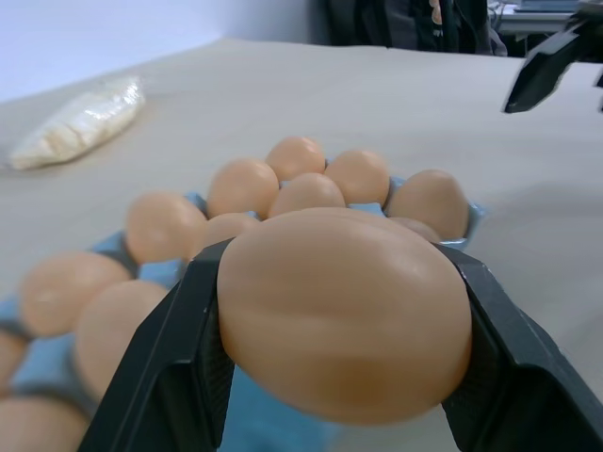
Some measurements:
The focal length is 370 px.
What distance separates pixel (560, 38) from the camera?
192 mm
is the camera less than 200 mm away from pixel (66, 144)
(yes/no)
No
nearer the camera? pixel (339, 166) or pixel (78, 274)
Pixel (78, 274)
